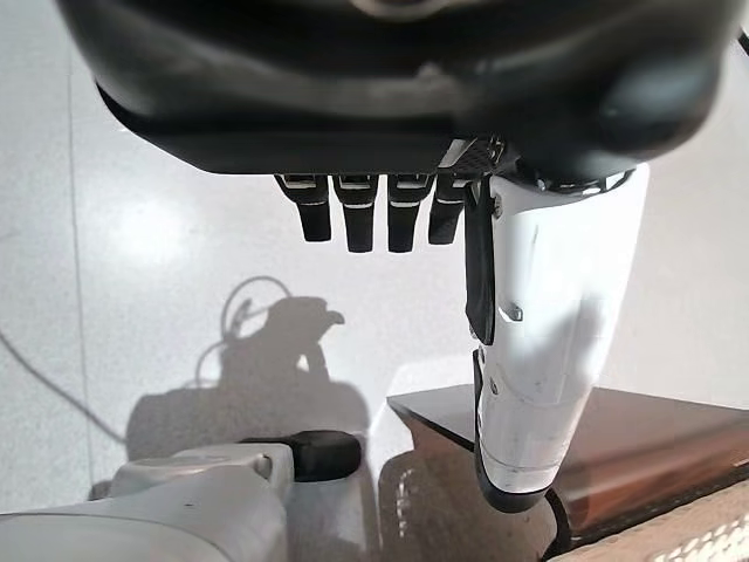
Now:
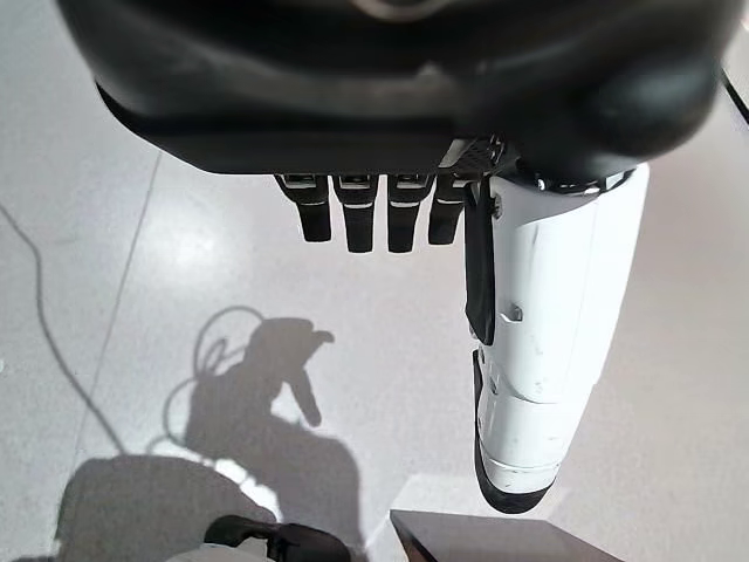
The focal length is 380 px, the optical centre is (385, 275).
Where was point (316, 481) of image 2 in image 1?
[315, 391]
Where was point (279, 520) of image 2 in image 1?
[295, 431]
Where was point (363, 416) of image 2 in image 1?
[344, 328]
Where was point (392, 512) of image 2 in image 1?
[389, 398]
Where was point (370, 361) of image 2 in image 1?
[338, 279]
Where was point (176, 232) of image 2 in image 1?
[113, 202]
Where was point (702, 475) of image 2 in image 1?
[658, 308]
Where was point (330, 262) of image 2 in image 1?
[277, 197]
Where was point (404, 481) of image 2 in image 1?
[393, 373]
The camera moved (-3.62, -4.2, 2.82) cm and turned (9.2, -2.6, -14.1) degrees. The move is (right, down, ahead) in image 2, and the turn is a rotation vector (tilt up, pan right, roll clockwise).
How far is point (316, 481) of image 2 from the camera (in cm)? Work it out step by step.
Same point in image 1: (315, 391)
Lens distortion: small
Corrected for the turn = (315, 391) rotated by (-9.2, 2.6, 14.1) degrees = (294, 440)
Disparity in y = 440 - 481 = -41 px
Pixels from centre = 440 - 275 = 165 px
Depth = (focal length * move down - pixels from centre * move ahead) / disparity = (380 * (-4.2) - 165 * 2.82) / (-41) = (-1596 - 465.3) / (-41) = -2061.3 / (-41) = 50.3 cm
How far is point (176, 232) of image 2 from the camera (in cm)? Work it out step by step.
Same point in image 1: (113, 202)
Lens distortion: small
Corrected for the turn = (113, 202) rotated by (-9.2, 2.6, 14.1) degrees = (163, 207)
Disparity in y = 207 - 232 = -25 px
Pixels from centre = 207 - 275 = -68 px
Depth = (focal length * move down - pixels from centre * move ahead) / disparity = (380 * (-4.2) - (-68) * 2.82) / (-25) = (-1596 - (-191.76)) / (-25) = -1404.24 / (-25) = 56.2 cm
